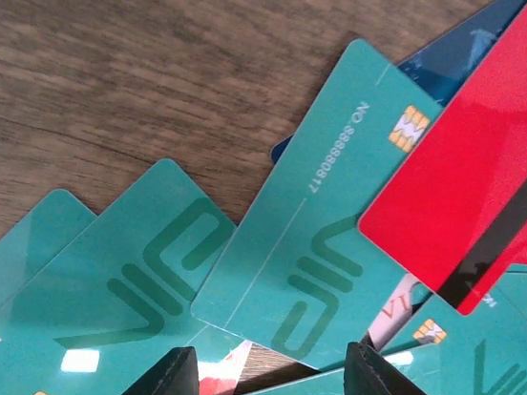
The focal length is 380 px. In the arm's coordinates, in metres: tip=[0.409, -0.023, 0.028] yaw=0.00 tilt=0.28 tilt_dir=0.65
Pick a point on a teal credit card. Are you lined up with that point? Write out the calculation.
Teal credit card: pixel (297, 267)
Where the gripper would land: (259, 334)
Gap right in the picture ≈ 0.012 m
Gap up in the picture ≈ 0.020 m
Picture right, in the arm's axes = (cos(yaw), sin(yaw)) = (cos(0.00), sin(0.00)) = (1.000, 0.000)
Picture up, in the arm's axes = (-sin(yaw), cos(yaw)) = (0.000, 1.000)
Move = gap right × picture right + gap up × picture up = 0.012 × (1.000, 0.000) + 0.020 × (0.000, 1.000) = (0.012, 0.020) m
Target = tip + move = (0.409, -0.023) + (0.012, 0.020) = (0.421, -0.003) m
Distance to move = √(0.012² + 0.020²) = 0.023 m
Lined up (within 0.02 m)? 0.023 ≥ 0.02, so no
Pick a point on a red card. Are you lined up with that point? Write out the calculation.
Red card: pixel (477, 202)
Where the gripper would land: (259, 334)
Gap right in the picture ≈ 0.069 m
Gap up in the picture ≈ 0.036 m
Picture right, in the arm's axes = (cos(yaw), sin(yaw)) = (cos(0.00), sin(0.00)) = (1.000, 0.000)
Picture up, in the arm's axes = (-sin(yaw), cos(yaw)) = (0.000, 1.000)
Move = gap right × picture right + gap up × picture up = 0.069 × (1.000, 0.000) + 0.036 × (0.000, 1.000) = (0.069, 0.036) m
Target = tip + move = (0.409, -0.023) + (0.069, 0.036) = (0.478, 0.013) m
Distance to move = √(0.069² + 0.036²) = 0.078 m
Lined up (within 0.02 m)? 0.078 ≥ 0.02, so no
